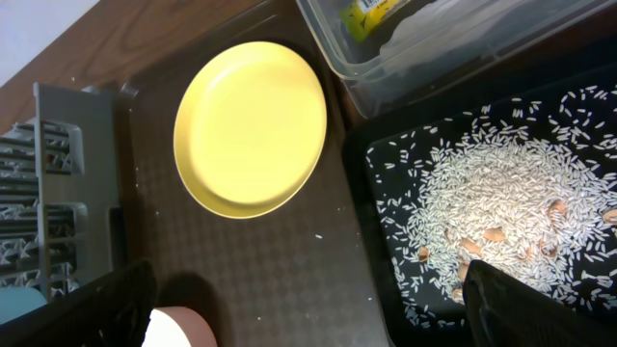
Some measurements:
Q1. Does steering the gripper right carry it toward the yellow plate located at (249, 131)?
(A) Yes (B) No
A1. B

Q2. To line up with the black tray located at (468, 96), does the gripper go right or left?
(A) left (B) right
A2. B

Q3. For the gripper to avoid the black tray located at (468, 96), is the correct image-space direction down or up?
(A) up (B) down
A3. B

